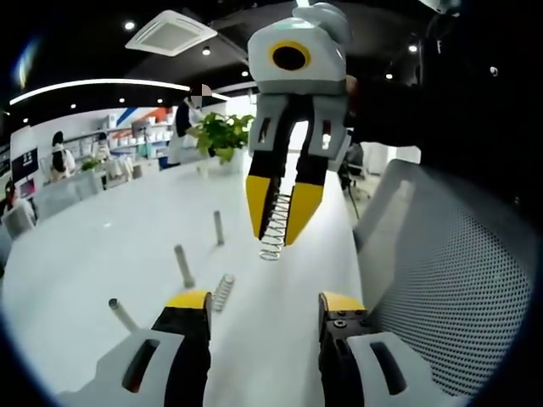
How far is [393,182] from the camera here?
251mm

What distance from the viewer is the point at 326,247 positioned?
0.29m

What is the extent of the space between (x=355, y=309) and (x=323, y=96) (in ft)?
0.52

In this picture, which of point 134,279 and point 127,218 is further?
point 127,218

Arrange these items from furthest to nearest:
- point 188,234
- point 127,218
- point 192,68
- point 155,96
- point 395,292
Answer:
point 155,96, point 192,68, point 127,218, point 188,234, point 395,292

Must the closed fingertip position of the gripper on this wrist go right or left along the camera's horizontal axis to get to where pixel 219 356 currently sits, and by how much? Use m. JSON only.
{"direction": "left", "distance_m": 0.049}

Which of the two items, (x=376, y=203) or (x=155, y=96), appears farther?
(x=155, y=96)

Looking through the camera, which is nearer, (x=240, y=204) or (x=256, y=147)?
(x=256, y=147)

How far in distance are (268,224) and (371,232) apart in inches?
9.38

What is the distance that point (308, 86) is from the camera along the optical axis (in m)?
0.12

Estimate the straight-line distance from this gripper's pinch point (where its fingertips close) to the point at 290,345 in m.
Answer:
0.07

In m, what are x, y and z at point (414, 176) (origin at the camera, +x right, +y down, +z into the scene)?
(0.216, -0.050, 0.199)

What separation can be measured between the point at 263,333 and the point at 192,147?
159.0 centimetres

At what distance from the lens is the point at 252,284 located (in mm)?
214

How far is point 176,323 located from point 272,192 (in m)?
0.11

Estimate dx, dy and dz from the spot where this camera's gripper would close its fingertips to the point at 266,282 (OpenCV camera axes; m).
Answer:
(-0.006, 0.035, 0.101)

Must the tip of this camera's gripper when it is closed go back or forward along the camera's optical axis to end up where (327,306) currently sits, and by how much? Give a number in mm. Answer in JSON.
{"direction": "back", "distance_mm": 29}

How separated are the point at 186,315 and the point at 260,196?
0.09 meters

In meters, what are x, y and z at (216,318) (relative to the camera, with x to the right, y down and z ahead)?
(-0.056, 0.116, 0.161)

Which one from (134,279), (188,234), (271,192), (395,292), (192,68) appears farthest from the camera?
(192,68)

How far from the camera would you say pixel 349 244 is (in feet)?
0.97

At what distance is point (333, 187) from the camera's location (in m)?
0.65

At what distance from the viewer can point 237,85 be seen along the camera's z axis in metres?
3.98

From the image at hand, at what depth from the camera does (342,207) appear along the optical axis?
46.0 centimetres

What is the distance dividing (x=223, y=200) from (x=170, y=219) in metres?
0.17

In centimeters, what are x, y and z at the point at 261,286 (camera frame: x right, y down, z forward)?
(-0.9, 9.5, 21.1)

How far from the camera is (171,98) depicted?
3821 mm
